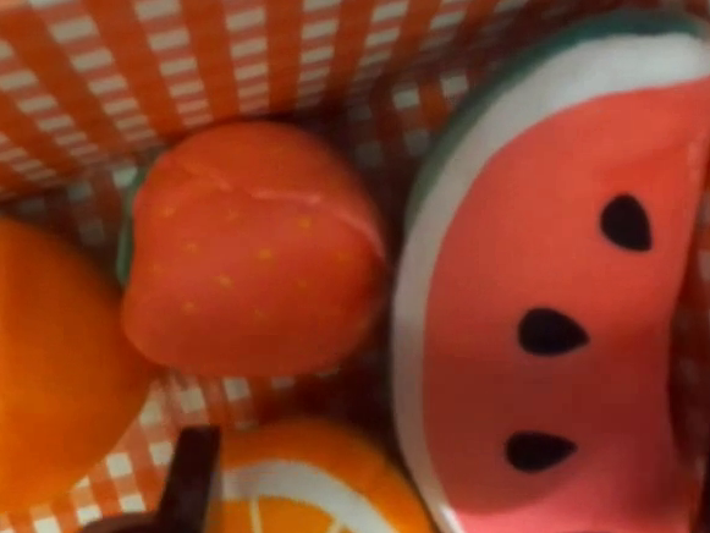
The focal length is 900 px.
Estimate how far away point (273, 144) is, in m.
0.16
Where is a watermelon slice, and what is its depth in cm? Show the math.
Position in the image: (557, 190)
Endpoints: (392, 337), (669, 337)
Span in the image = 669 - 392 = 277 px
Physical span ≈ 4.6 cm
Depth = focal length × physical span / span in the image = 900 × 4.6 / 277 = 14.9 cm
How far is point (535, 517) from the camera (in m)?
0.15
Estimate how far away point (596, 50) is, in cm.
13.4
